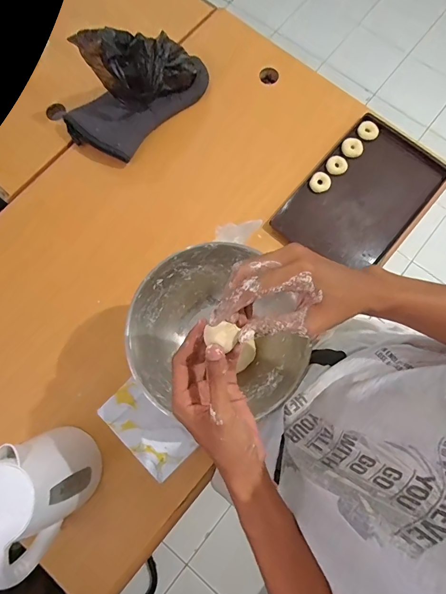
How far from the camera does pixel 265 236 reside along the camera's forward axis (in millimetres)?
792

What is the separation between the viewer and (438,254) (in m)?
1.534

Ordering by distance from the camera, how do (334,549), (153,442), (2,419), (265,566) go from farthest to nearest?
(2,419)
(153,442)
(265,566)
(334,549)

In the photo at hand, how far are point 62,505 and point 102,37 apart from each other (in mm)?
815

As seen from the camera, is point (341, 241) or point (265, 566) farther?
point (341, 241)

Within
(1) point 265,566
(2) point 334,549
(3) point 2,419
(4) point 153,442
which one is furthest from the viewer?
(3) point 2,419

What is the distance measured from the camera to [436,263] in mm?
1520

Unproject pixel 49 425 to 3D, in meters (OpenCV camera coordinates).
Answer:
(-0.387, 0.286, 0.796)

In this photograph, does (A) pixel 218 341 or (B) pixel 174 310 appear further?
(B) pixel 174 310

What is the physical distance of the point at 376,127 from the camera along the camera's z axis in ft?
2.662

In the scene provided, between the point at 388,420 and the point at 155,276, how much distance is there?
36.4 cm

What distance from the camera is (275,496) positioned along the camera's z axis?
350 mm

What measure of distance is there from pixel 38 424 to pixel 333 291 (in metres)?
0.739

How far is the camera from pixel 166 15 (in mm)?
946

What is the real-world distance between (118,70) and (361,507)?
2.605ft

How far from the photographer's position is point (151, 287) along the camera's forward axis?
0.545 metres

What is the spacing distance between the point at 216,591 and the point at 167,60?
1612mm

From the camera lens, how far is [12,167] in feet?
2.723

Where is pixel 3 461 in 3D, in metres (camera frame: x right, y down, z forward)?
(-0.321, 0.241, 0.520)

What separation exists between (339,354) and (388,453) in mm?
181

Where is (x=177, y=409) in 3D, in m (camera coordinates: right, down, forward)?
(-0.045, 0.110, 0.348)

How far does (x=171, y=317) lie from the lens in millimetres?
601

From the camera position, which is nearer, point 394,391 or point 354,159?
point 394,391
